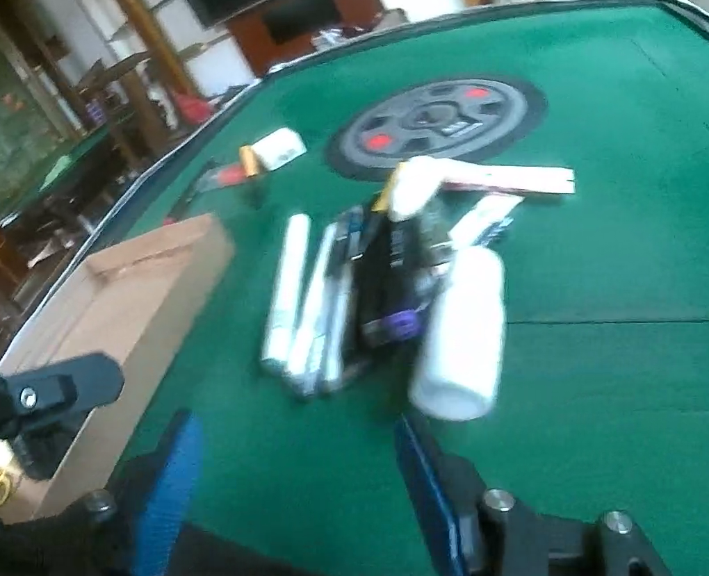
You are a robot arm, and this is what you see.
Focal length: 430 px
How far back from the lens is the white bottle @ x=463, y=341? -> The camera is 159 millimetres from the white bottle @ x=463, y=341.
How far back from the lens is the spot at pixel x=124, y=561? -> The camera is 55 millimetres from the spot at pixel x=124, y=561.
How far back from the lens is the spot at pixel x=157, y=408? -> The camera is 241 millimetres from the spot at pixel x=157, y=408.
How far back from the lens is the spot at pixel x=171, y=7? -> The camera is 2355 millimetres from the spot at pixel x=171, y=7.
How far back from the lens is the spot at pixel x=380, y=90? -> The camera is 500 millimetres from the spot at pixel x=380, y=90.
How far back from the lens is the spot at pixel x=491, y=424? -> The camera is 166 millimetres from the spot at pixel x=491, y=424.
